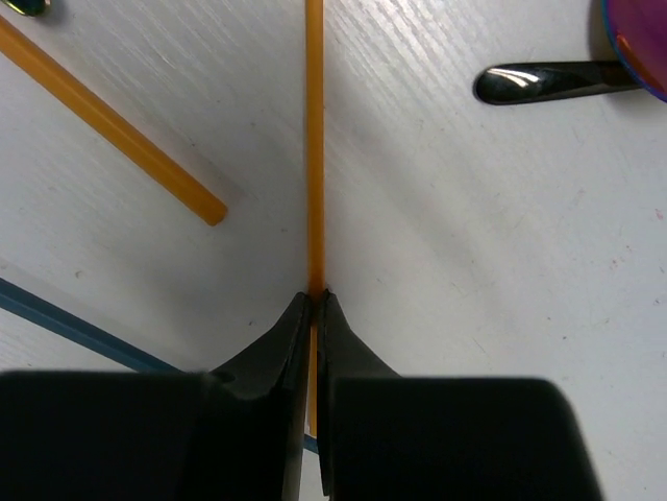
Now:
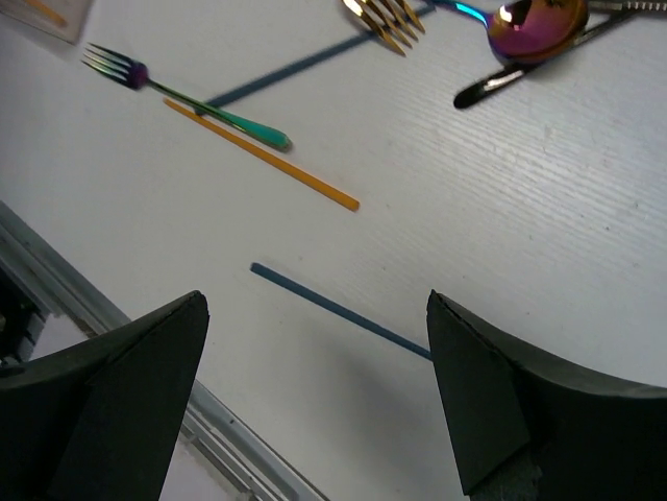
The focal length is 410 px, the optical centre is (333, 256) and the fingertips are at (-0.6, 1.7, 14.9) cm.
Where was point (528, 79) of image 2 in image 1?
[607, 102]
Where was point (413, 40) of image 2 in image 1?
out of view
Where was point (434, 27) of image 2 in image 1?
out of view
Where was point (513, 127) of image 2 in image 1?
[539, 171]
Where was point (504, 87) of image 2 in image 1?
[567, 98]
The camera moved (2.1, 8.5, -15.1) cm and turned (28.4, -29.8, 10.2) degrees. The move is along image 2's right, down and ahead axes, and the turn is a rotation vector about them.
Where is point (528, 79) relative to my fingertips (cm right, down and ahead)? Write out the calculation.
Match in image 1: (607, 102)
Lens distortion: small
With the camera's turn undone = (607, 102) rotated by (-28.4, 29.8, -10.2) degrees = (1009, 187)
Parallax in x = 1009 - 528 = 481 px
Pixels from centre = 1009 - 333 = 676 px
Depth = (focal length × move right - pixels from centre × move ahead) / parallax = (410 × 2.1 - 676 × (-15.1)) / 481 = (861 - (-10207.6)) / 481 = 11068.6 / 481 = 23.0 cm
Right of the camera ≈ 11.1 cm
Down from the camera ≈ -10.1 cm
Offset = (right, down, depth) - fingertips = (11.1, -10.1, 23.0) - (-0.6, 1.7, 14.9) = (11.7, -11.8, 8.1) cm
If I closed now, would that point be between the fingertips? no
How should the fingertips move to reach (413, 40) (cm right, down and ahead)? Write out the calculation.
Match in image 1: out of view, so can't triangulate
Depth by eye ≈ 25.5 cm
Right of the camera ≈ 5.0 cm
Down from the camera ≈ -13.6 cm
Offset = (right, down, depth) - fingertips = (5.0, -13.6, 25.5) - (-0.6, 1.7, 14.9) = (5.6, -15.3, 10.6) cm
If I closed now, would that point be between the fingertips? no
